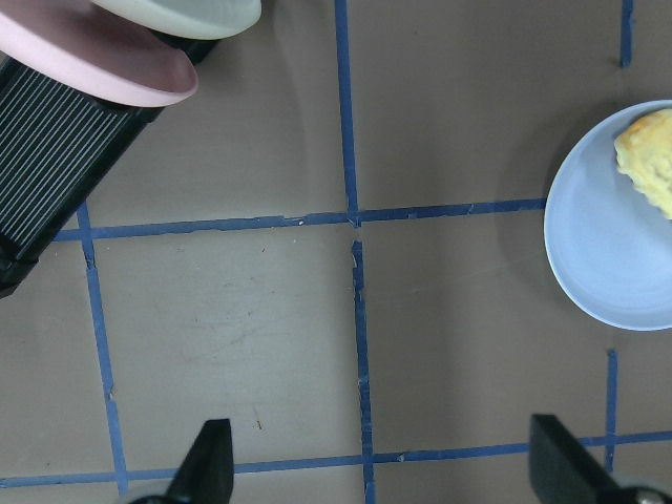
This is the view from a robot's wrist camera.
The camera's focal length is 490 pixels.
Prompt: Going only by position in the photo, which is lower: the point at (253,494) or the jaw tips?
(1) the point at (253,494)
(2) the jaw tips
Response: (1) the point at (253,494)

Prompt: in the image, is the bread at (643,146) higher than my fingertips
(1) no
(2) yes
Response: (2) yes

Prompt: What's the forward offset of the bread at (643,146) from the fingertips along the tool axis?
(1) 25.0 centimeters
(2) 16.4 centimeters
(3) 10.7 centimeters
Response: (1) 25.0 centimeters

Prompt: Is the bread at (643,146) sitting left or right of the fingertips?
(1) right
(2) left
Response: (1) right

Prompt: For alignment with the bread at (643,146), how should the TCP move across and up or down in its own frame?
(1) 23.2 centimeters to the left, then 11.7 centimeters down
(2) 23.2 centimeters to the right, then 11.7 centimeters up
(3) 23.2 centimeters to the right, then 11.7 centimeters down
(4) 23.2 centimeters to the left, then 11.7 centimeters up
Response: (2) 23.2 centimeters to the right, then 11.7 centimeters up

